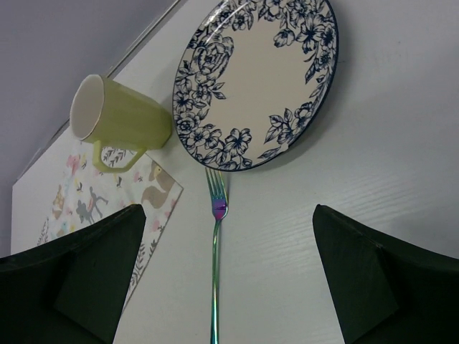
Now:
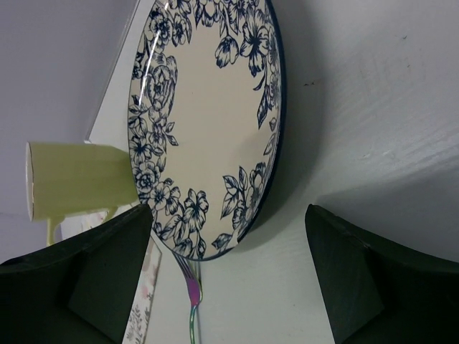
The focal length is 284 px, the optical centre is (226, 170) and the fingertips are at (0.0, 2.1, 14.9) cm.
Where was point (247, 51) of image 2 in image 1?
[302, 38]
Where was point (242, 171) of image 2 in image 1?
[288, 111]
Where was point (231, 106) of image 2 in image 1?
[282, 71]
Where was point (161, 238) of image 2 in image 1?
[203, 162]
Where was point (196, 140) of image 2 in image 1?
[245, 95]
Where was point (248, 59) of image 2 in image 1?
[302, 43]
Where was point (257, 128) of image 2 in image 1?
[304, 83]
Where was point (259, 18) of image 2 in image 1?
[318, 19]
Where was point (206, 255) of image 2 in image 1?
[254, 164]
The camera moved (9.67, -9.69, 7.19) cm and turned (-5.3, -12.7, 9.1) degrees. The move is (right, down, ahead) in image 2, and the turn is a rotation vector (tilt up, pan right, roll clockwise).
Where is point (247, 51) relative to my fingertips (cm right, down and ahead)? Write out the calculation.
In image 1: (302, 38)
Lens distortion: small
With the camera's turn undone = (302, 38) rotated by (5.3, 12.7, -9.1) degrees = (353, -26)
Shift in x = 353 - 247 = 106 px
Pixels from centre = 353 - 226 = 127 px
Depth = (focal length * move right - pixels from centre * move ahead) / shift = (284 * 9.67 - 127 * 7.19) / 106 = (2746.28 - 913.13) / 106 = 1833.15 / 106 = 17.3 cm
Right of the camera = (x - centre x) * depth / focal length = (247 - 226) * 17.3 / 284 = 1.3 cm
Down from the camera = (y - centre y) * depth / focal length = (51 - 170) * 17.3 / 284 = -7.2 cm
Offset = (right, down, depth) - fingertips = (1.3, -7.2, 17.3) - (0.0, 2.1, 14.9) = (1.3, -9.3, 2.4) cm
Between the fingers? no
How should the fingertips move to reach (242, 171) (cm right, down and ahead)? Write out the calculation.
In image 1: (288, 111)
Lens distortion: small
With the camera's turn undone = (288, 111) rotated by (5.3, 12.7, -9.1) degrees = (347, 62)
Shift in y = 62 - 171 = -109 px
Pixels from centre = 62 - 170 = -108 px
Depth = (focal length * move down - pixels from centre * move ahead) / shift = (284 * (-9.69) - (-108) * 7.19) / (-109) = (-2751.96 - (-776.52)) / (-109) = -1975.44 / (-109) = 18.1 cm
Right of the camera = (x - centre x) * depth / focal length = (242 - 226) * 18.1 / 284 = 1.0 cm
Down from the camera = (y - centre y) * depth / focal length = (171 - 170) * 18.1 / 284 = 0.1 cm
Offset = (right, down, depth) - fingertips = (1.0, 0.1, 18.1) - (0.0, 2.1, 14.9) = (1.0, -2.0, 3.2) cm
Between the fingers? no
